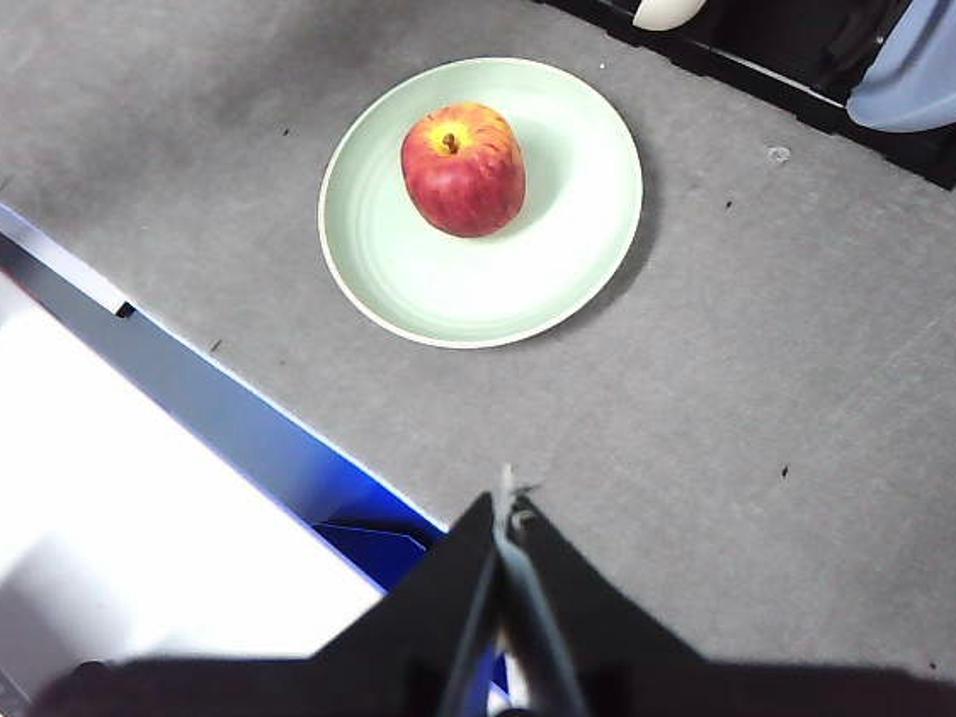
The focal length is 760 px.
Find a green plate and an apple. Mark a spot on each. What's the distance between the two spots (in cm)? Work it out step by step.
Green plate: at (553, 247), depth ~ 46.7 cm
Apple: at (463, 169), depth ~ 42.0 cm
Gap across the image ~ 6.3 cm
Depth gap = 46.7 - 42.0 = 4.7 cm
Total distance = sqrt(gap across the image**2 + depth gap**2) = sqrt(6.3**2 + 4.7**2) = 7.9 cm
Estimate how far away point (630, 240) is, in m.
0.44
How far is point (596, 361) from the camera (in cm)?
44.8
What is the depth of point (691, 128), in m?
0.49
